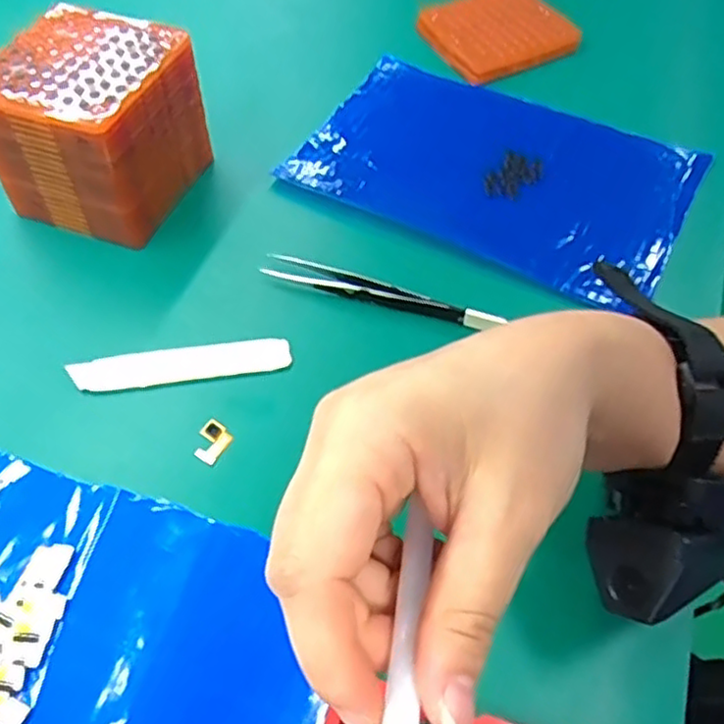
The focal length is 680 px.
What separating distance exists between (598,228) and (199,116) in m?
0.23

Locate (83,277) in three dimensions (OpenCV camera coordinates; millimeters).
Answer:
(-147, -45, 358)

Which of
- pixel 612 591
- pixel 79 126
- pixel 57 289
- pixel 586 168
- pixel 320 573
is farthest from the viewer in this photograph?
pixel 586 168

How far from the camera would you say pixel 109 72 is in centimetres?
33.4

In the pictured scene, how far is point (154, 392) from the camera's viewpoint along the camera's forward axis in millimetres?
318

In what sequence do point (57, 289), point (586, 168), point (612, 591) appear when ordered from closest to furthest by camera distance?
point (612, 591), point (57, 289), point (586, 168)

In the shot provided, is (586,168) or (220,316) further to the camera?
(586,168)

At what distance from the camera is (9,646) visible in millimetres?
254

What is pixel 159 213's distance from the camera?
0.38 metres

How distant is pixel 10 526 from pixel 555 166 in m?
0.35

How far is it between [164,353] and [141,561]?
10.2 cm

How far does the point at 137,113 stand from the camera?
1.093ft

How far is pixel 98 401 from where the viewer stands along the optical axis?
0.32 m

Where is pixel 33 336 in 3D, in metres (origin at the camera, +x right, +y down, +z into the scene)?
(-0.161, -0.012, 0.334)

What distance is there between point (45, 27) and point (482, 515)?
34.5 cm

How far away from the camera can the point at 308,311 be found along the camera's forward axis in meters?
0.34

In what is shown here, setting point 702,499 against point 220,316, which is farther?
point 220,316

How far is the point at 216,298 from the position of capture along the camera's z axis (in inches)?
13.87

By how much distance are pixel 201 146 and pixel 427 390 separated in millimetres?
290

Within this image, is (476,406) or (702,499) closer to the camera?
(476,406)

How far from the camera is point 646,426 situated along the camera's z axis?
0.714ft

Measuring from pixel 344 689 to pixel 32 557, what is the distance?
179 millimetres

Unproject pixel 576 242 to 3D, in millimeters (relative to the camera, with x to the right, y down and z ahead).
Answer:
(118, -65, 370)
